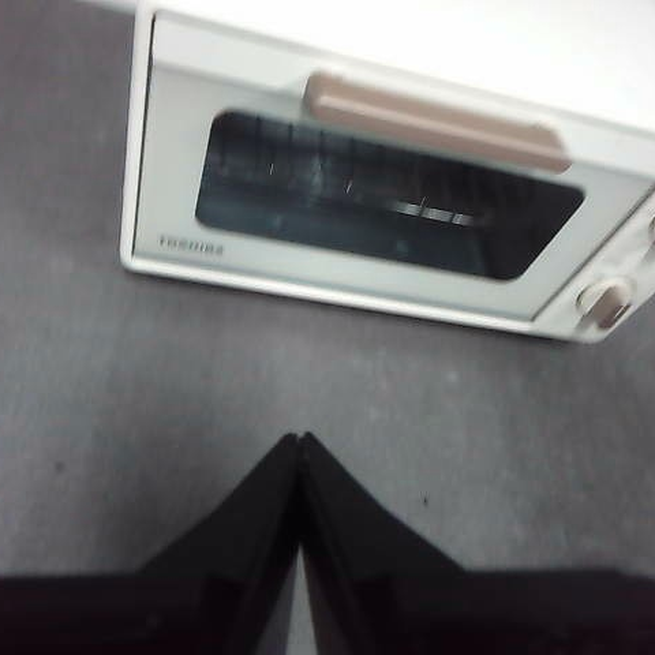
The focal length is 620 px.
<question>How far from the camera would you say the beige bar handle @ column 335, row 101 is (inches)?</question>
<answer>about 11.3 in</answer>
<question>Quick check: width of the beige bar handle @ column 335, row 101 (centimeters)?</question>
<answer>about 2.0 cm</answer>
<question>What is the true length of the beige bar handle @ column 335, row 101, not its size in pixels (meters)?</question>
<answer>about 0.131 m</answer>
